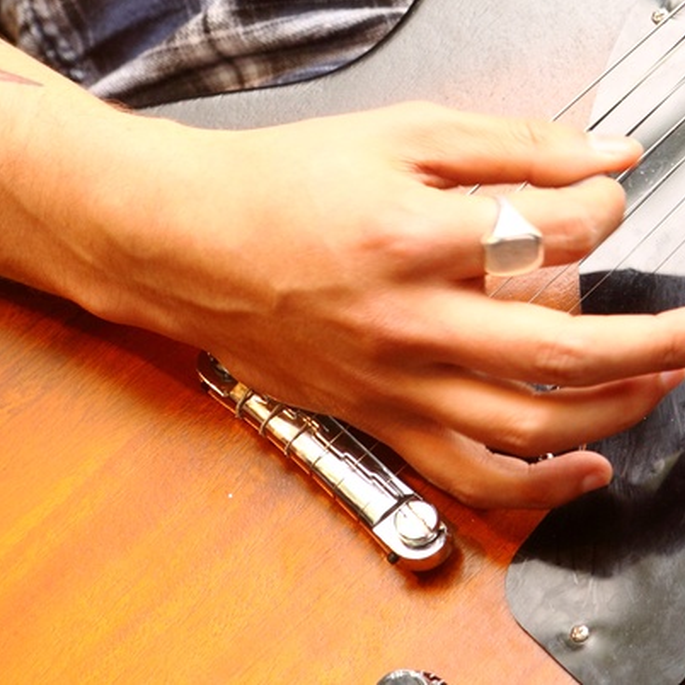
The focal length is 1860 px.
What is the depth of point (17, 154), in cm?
62.2
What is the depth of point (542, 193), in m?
0.554
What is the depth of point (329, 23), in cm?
72.1
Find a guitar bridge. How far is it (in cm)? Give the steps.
Location: (341, 471)
Edge pixels: (200, 356), (447, 556)
Span in pixels = √((447 - 200)² + (556 - 356)²) = 318 px
Actual span ≈ 10.0 cm
Depth = focal length × actual span / span in pixels = 1860 × 10.0 / 318 = 58.5 cm
